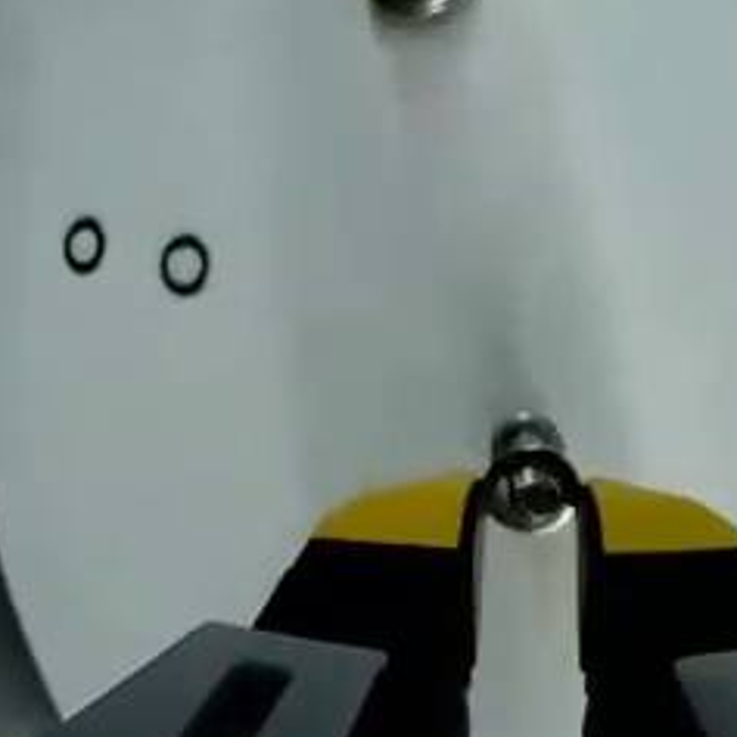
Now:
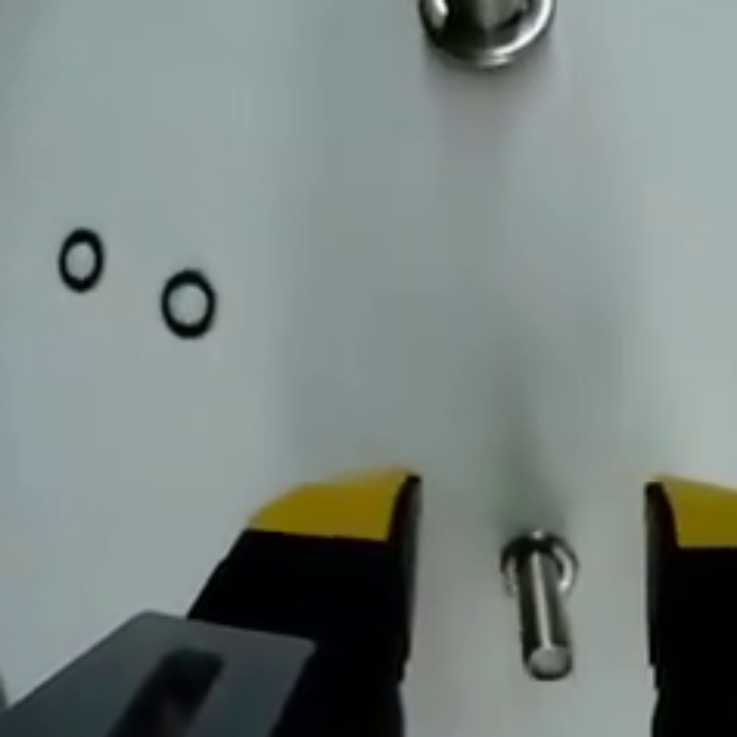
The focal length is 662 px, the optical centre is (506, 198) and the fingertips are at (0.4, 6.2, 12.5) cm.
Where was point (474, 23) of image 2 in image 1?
out of view
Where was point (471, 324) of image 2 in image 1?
[438, 257]
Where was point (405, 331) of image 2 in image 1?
[380, 266]
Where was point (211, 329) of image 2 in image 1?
[205, 286]
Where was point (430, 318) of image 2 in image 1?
[401, 251]
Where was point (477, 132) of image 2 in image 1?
[422, 76]
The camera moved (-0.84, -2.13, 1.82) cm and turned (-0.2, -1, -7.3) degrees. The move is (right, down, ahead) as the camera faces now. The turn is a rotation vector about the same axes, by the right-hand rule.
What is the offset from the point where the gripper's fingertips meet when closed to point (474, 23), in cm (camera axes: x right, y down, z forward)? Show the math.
Same point in image 1: out of view, so can't triangulate
Estimated depth ≈ 16.2 cm
Right of the camera = (x − centre x) × depth ÷ focal length = (474 − 506) × 16.2 ÷ 662 = -0.8 cm
Down from the camera = (y − centre y) × depth ÷ focal length = (23 − 198) × 16.2 ÷ 662 = -4.3 cm
Offset = (right, down, depth) − fingertips = (-0.8, -4.3, 16.2) − (0.4, 6.2, 12.5) = (-1.2, -10.5, 3.7) cm
Between the fingers? no
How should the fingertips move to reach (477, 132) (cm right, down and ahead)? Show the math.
Same point in image 1: (422, 76)
Lens distortion: small
With the camera's turn undone = (422, 76) rotated by (0.2, 1, 7.3) degrees = (450, 65)
Shift in y = 65 − 132 = -67 px
Pixels from centre = 65 − 198 = -133 px
Depth = (focal length × move down − pixels from centre × move ahead) ÷ shift = (662 × (-2.13) − (-133) × 1.82) ÷ (-67) = (-1410.06 − (-242.06)) ÷ (-67) = -1168 ÷ (-67) = 17.4 cm
Right of the camera = (x − centre x) × depth ÷ focal length = (477 − 506) × 17.4 ÷ 662 = -0.8 cm
Down from the camera = (y − centre y) × depth ÷ focal length = (132 − 198) × 17.4 ÷ 662 = -1.7 cm
Offset = (right, down, depth) − fingertips = (-0.8, -1.7, 17.4) − (0.4, 6.2, 12.5) = (-1.2, -7.9, 4.9) cm
Between the fingers? no
